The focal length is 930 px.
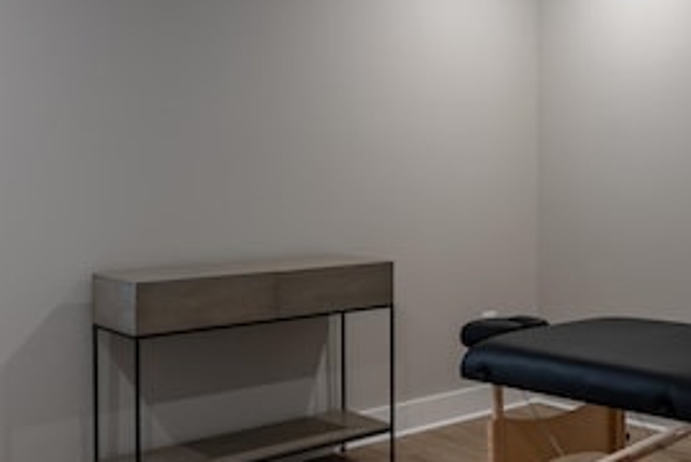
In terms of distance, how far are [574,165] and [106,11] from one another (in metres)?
2.21

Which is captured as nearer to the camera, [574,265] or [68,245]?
[68,245]

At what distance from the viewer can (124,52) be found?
3466 mm

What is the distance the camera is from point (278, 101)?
12.6 ft

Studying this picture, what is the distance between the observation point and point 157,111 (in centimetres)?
355

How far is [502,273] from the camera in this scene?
4.54m

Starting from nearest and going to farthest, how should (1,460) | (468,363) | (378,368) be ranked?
(468,363) → (1,460) → (378,368)

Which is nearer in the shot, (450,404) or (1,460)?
(1,460)

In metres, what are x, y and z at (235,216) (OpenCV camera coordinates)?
(-0.40, -0.06, 3.74)

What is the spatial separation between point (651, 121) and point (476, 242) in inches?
39.8

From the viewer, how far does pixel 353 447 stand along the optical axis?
13.3 ft

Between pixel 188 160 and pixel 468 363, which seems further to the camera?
pixel 188 160

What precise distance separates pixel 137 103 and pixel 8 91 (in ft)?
1.37

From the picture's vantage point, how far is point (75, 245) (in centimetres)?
341

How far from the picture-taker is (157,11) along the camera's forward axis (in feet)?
11.6

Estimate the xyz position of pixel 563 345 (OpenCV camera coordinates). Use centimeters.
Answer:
(61, 32, 258)

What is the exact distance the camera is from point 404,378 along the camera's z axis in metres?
4.25

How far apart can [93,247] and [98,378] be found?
1.48ft

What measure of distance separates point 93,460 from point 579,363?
6.00 ft

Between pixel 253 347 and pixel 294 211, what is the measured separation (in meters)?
0.56

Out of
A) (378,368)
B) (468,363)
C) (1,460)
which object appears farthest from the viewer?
(378,368)

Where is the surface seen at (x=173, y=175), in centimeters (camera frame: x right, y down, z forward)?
(-61, -21, 359)

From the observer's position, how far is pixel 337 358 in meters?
4.00
